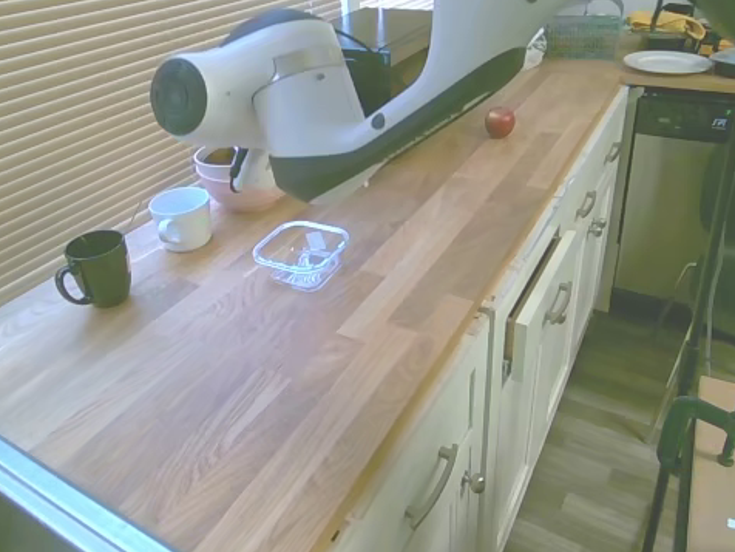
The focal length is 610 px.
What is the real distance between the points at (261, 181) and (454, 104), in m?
0.349
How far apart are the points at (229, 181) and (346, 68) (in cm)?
22.2
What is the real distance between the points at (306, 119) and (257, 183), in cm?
22.6
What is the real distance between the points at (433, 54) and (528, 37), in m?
0.069
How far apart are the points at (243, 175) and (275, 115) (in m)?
0.190
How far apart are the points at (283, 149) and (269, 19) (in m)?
0.116
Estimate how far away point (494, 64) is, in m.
0.438
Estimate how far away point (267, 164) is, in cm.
74.2
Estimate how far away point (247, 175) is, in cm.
71.3
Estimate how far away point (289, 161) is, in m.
0.540
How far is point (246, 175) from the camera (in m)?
0.714
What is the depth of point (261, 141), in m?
0.648
